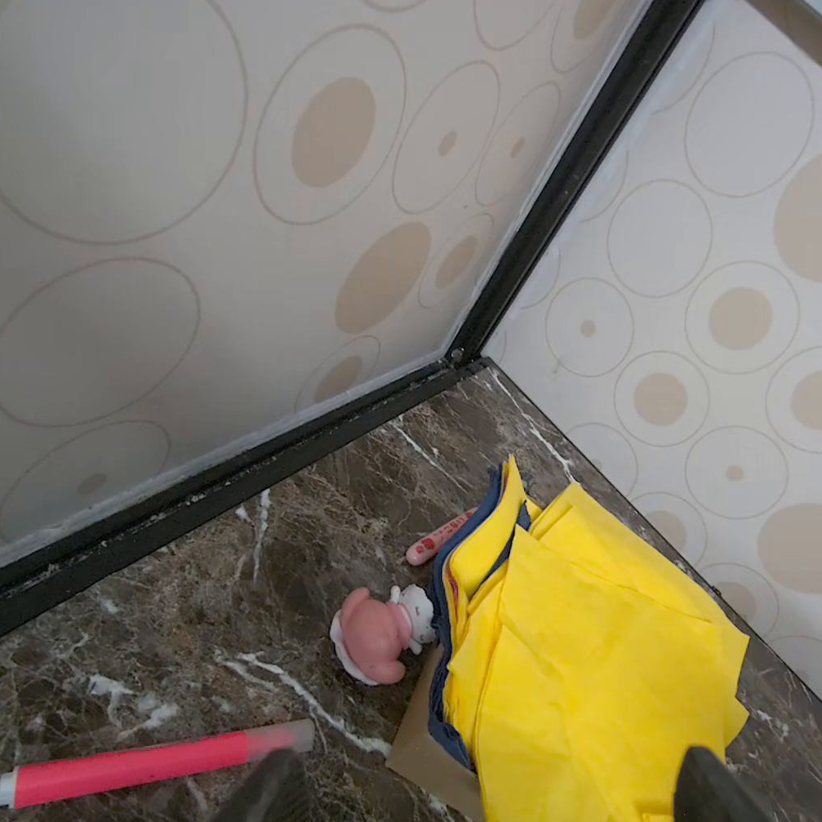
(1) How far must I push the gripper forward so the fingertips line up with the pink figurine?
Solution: about 19.5 centimeters
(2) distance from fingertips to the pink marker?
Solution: about 24.3 centimeters
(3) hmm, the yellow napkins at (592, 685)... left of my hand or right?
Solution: right
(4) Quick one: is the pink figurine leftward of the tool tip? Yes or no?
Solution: yes
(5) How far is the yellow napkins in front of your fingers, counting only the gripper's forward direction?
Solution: about 21.2 centimeters
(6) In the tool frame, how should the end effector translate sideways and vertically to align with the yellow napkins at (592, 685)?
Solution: right by 7.3 centimeters and down by 20.6 centimeters
